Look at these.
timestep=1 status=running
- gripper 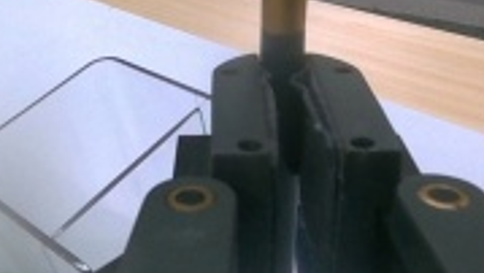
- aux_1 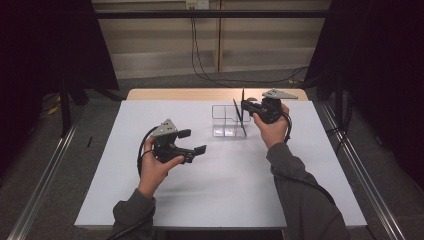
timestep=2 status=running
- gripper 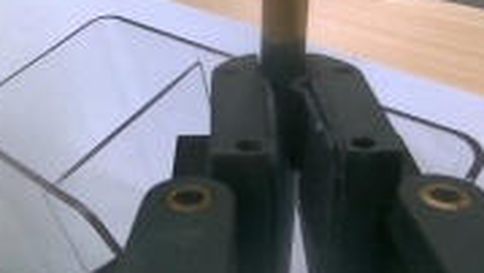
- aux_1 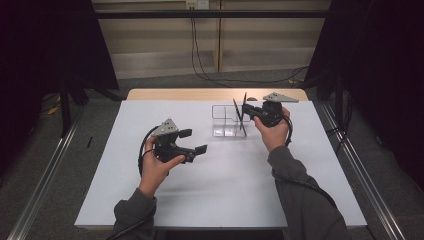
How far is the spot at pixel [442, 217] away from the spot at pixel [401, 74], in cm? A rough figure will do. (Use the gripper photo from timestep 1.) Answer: Around 31 centimetres, point to point.
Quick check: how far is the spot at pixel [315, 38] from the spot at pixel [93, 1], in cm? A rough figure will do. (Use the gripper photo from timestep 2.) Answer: Just about 16 centimetres.
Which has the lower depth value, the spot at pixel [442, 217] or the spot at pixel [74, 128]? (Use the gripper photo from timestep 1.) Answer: Pretty sure it's the spot at pixel [442, 217].
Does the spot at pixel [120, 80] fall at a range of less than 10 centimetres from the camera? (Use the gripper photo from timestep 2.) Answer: no
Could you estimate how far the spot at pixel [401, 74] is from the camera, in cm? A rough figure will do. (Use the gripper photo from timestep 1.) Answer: Close to 36 centimetres.
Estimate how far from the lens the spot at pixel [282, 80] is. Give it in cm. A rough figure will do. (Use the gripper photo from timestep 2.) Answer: Roughly 9 centimetres.
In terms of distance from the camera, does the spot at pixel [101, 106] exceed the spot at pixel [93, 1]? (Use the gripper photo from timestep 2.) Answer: no
